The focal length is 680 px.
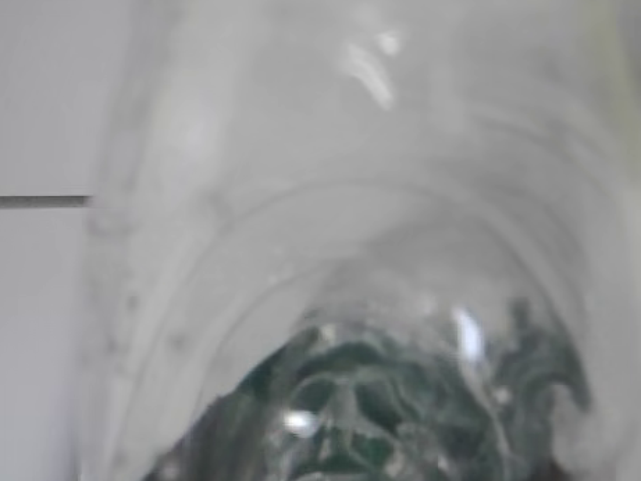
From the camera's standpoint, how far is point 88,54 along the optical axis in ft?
1.268

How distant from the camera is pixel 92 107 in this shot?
39.8 centimetres

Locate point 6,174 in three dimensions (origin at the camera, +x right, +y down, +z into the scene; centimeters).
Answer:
(-16.8, -3.5, 37.8)

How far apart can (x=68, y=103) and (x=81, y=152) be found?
0.029m

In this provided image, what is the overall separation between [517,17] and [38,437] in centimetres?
38.7

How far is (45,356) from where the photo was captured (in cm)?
43.6

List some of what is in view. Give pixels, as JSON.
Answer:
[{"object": "bottle", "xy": [377, 218]}]

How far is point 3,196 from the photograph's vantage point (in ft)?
1.255

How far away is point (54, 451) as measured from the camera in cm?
46.9

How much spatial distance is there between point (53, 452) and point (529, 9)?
403mm

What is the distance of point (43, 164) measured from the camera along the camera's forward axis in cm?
39.0

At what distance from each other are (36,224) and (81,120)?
0.212 ft

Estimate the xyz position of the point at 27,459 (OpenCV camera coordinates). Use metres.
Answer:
(-0.191, 0.143, 0.457)

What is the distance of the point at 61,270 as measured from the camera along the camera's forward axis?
0.420 metres

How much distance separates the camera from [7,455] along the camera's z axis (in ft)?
1.459
